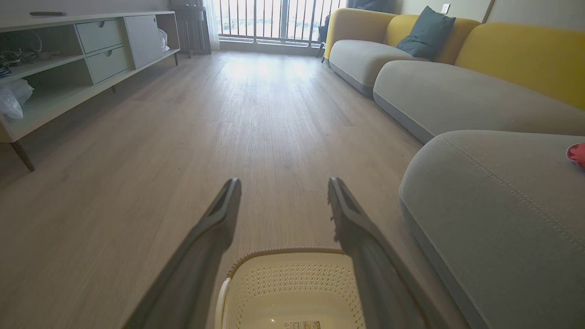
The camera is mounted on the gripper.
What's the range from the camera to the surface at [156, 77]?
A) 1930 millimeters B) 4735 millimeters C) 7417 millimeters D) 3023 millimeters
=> A
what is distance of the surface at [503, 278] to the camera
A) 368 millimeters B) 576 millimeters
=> A
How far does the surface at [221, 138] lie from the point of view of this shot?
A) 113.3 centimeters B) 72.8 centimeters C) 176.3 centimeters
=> A
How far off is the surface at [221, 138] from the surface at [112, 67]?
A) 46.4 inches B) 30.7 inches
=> B
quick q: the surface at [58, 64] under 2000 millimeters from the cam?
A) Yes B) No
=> A
